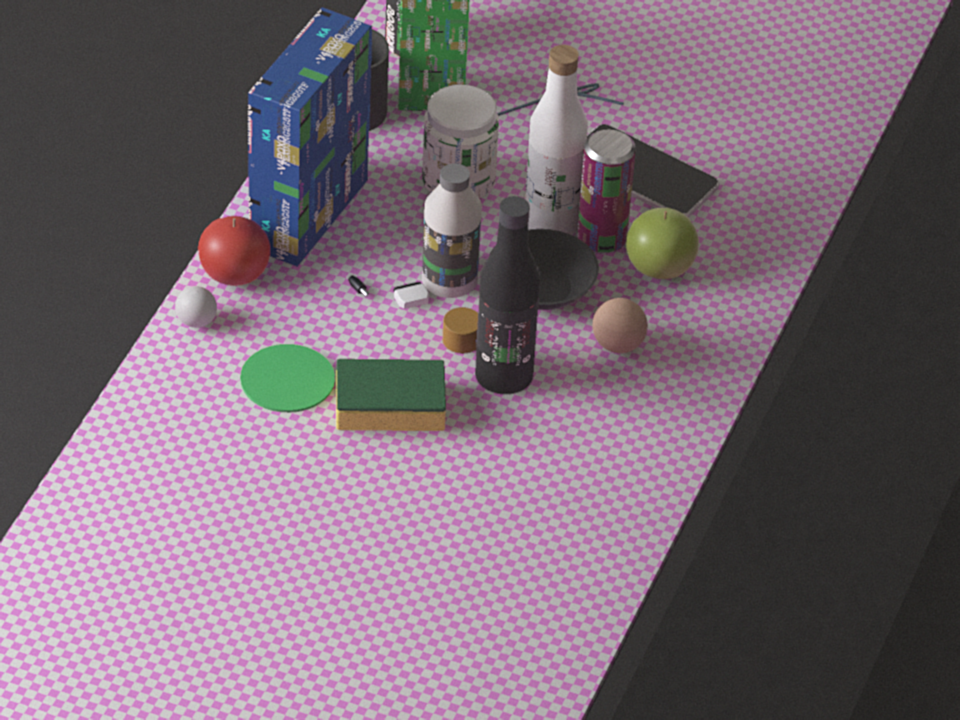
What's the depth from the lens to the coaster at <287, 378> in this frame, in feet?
13.9
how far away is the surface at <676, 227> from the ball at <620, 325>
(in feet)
0.5
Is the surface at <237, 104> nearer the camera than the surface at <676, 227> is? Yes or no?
no
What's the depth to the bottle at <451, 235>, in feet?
14.1
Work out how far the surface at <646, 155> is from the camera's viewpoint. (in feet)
14.8
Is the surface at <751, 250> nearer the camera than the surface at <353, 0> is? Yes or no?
yes
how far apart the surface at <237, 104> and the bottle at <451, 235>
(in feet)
5.1
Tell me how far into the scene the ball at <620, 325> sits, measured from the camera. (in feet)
14.0
